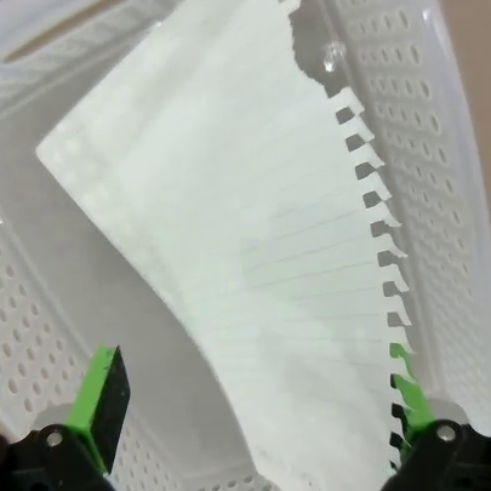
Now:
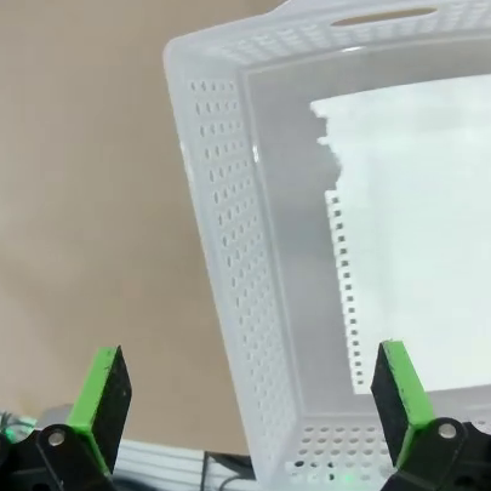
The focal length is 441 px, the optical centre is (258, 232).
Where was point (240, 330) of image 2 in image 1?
hidden
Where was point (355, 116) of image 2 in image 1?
[101, 152]
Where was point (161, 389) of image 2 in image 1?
hidden
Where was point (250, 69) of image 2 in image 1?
out of view
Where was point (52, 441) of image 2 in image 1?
on the gripper
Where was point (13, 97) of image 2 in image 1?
out of view
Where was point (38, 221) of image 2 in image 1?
out of view
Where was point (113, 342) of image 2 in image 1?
out of view
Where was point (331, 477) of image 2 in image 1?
out of view
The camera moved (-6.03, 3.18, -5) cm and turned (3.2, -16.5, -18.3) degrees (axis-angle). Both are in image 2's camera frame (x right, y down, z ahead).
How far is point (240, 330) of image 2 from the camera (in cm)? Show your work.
Same point in image 1: hidden, so can't triangulate
Depth by eye ≈ 24.5 cm
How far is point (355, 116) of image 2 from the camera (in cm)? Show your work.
Same point in image 1: (101, 152)
Lens distortion: too large to triangulate
Depth by eye ≈ 25.5 cm
